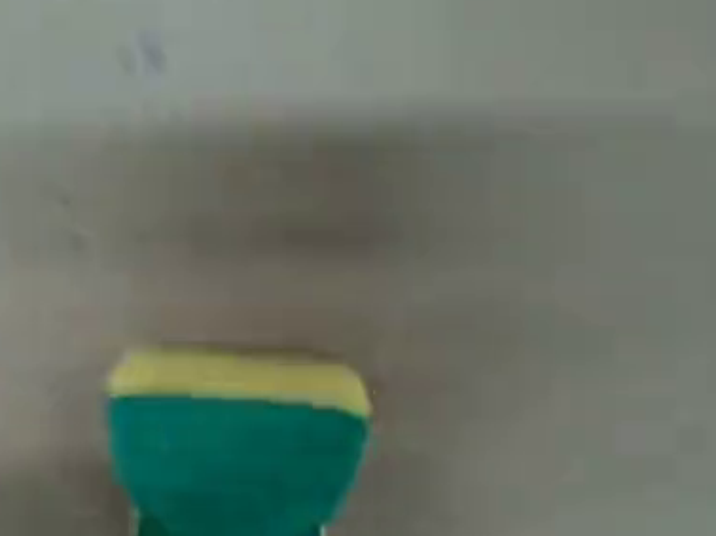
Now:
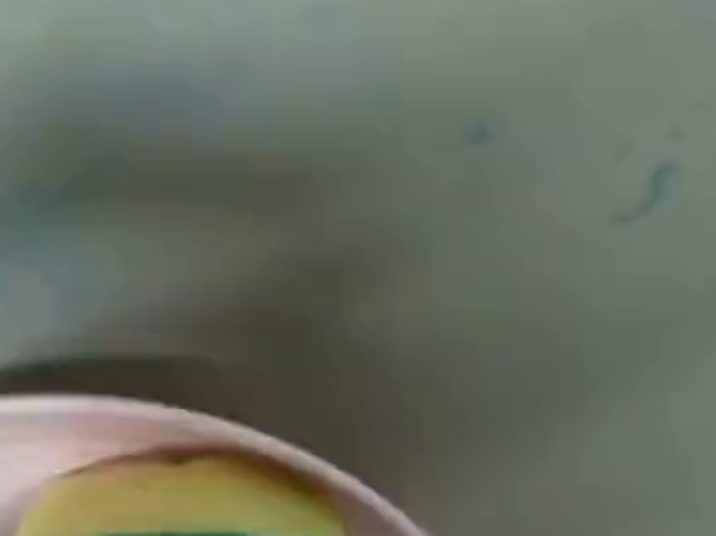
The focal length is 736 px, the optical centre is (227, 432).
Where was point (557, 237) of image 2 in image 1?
out of view
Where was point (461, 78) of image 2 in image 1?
out of view
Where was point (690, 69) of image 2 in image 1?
out of view
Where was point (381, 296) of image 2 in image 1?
out of view
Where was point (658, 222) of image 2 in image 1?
out of view
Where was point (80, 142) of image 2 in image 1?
out of view
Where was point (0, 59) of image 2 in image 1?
out of view
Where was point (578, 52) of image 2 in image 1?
out of view
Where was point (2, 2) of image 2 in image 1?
out of view
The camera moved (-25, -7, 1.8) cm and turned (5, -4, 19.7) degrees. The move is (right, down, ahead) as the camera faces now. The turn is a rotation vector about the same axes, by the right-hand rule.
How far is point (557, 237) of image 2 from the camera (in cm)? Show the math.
Match in image 1: out of view, so can't triangulate
Depth by eye: about 14.5 cm
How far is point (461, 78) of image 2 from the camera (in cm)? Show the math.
Match in image 1: out of view, so can't triangulate
Depth by eye: about 13.3 cm
